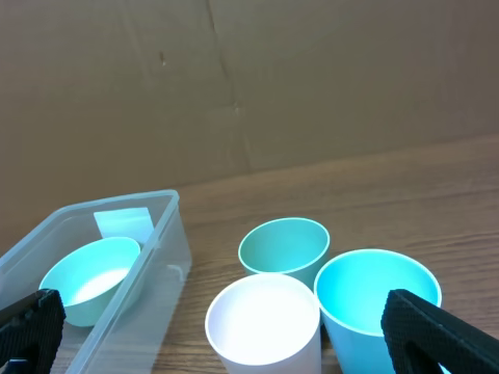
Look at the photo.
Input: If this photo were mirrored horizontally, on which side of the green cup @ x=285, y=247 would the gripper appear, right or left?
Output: right
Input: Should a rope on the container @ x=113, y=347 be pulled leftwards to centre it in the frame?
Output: no
